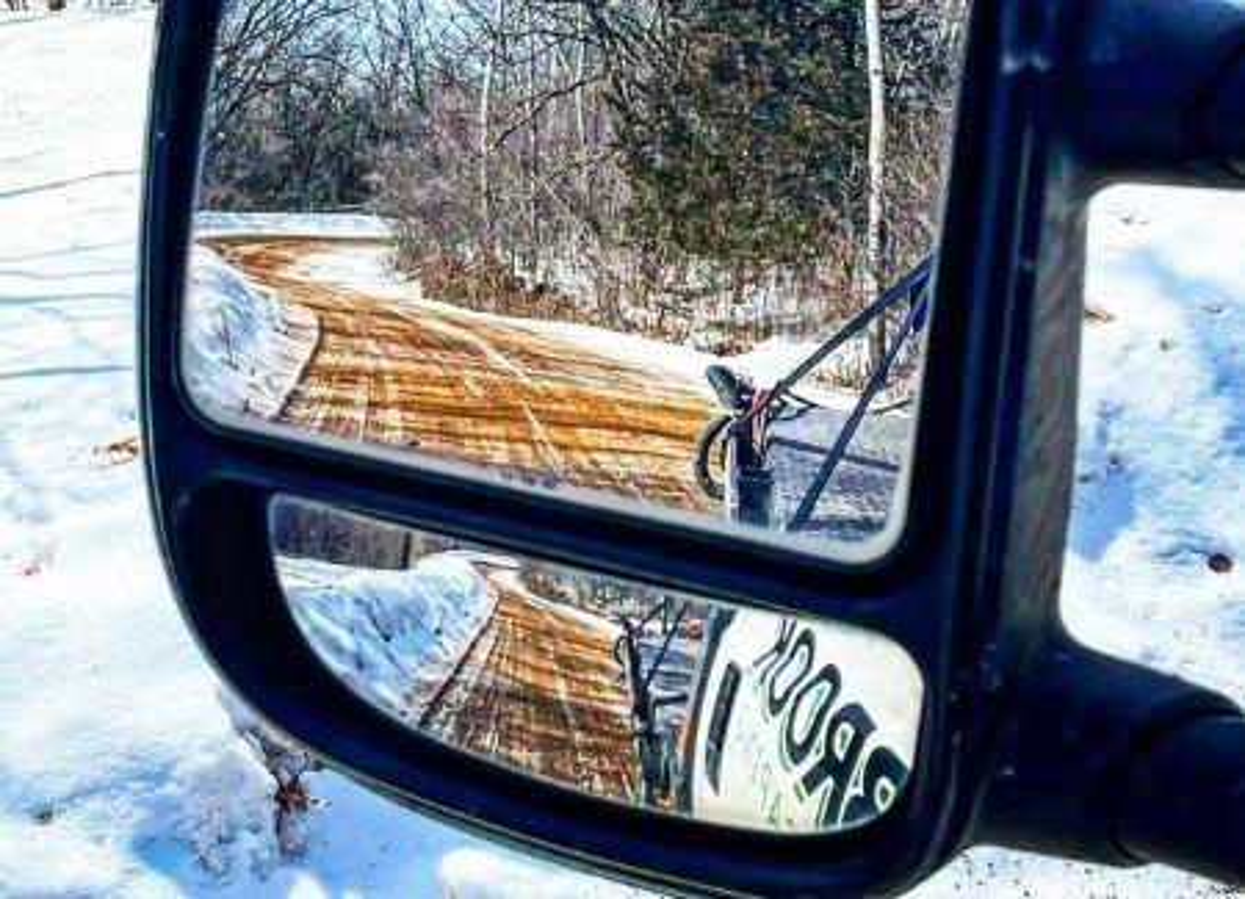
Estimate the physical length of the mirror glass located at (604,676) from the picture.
0.175 metres

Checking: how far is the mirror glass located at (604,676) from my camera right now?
0.774 metres

